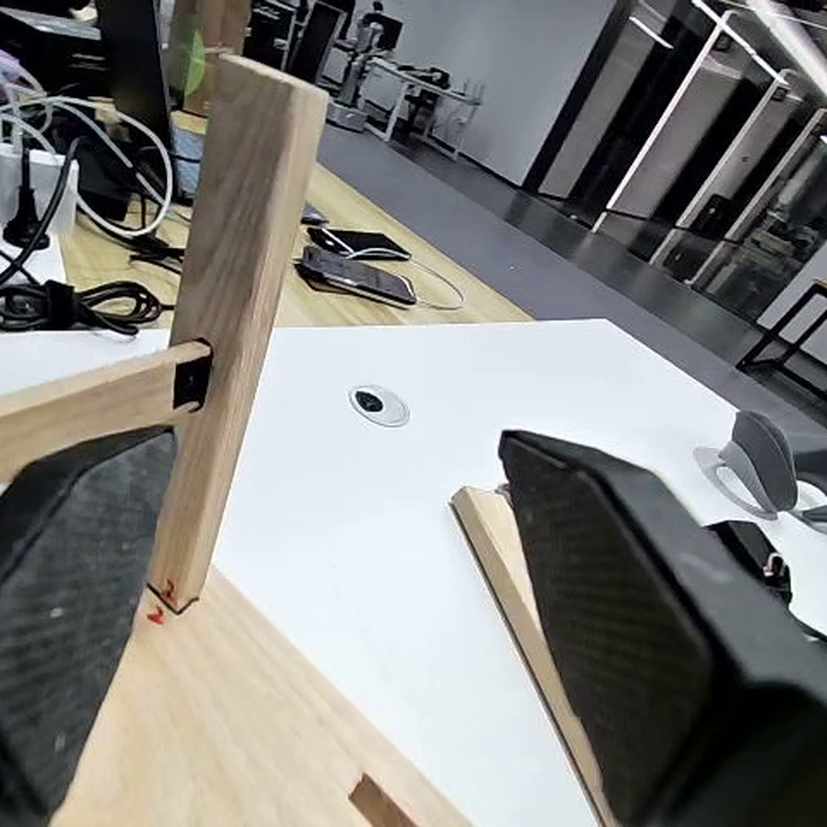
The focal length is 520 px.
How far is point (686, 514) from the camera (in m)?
0.07
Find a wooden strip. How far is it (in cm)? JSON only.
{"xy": [267, 121], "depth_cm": 16.6}
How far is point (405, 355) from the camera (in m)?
0.57
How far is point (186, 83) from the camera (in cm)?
108.8
